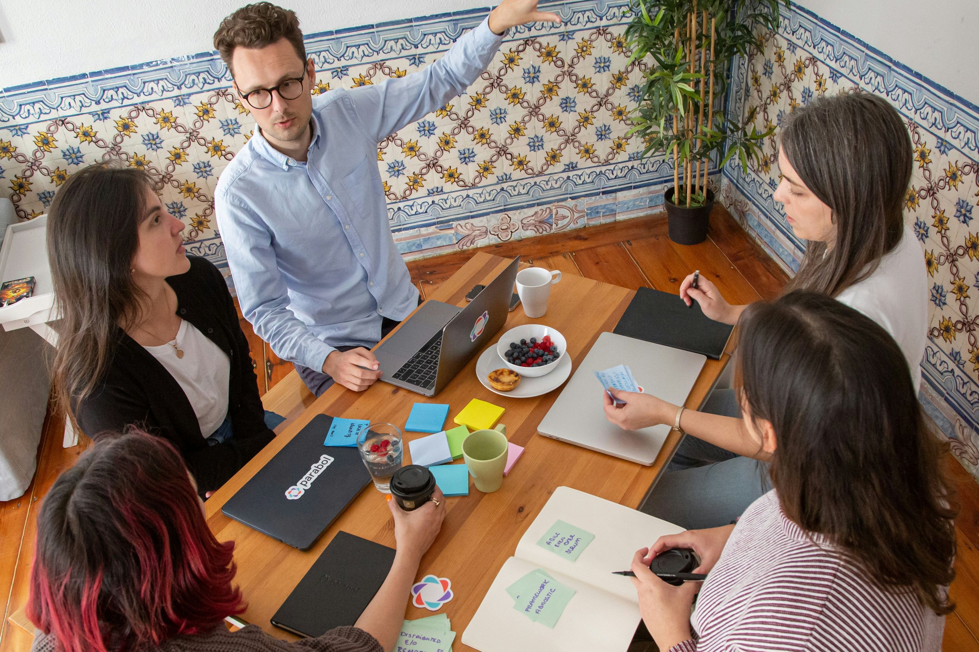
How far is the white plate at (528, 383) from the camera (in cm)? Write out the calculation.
Edges: (475, 366), (567, 378)
Real size: about 20.8 cm
Apparent size = sqrt((567 - 475)^2 + (378 - 366)^2) = 93 px
Focal length: about 710 px
Depth = focal length * real size / apparent size = 710 * 20.8 / 93 = 158.8 cm
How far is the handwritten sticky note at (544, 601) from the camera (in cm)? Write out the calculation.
Edges: (507, 587), (558, 620)
Real size: about 9.8 cm
Apparent size = sqrt((558 - 507)^2 + (620 - 587)^2) = 61 px
Depth = focal length * real size / apparent size = 710 * 9.8 / 61 = 114.1 cm
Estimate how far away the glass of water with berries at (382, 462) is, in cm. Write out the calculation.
Edges: (378, 422), (384, 493)
Real size: about 13.9 cm
Apparent size = sqrt((384 - 378)^2 + (493 - 422)^2) = 71 px
Depth = focal length * real size / apparent size = 710 * 13.9 / 71 = 139.0 cm
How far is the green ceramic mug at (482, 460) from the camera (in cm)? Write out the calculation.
Edges: (486, 429), (486, 492)
Real size: about 12.1 cm
Apparent size = 492 - 429 = 63 px
Depth = focal length * real size / apparent size = 710 * 12.1 / 63 = 136.4 cm
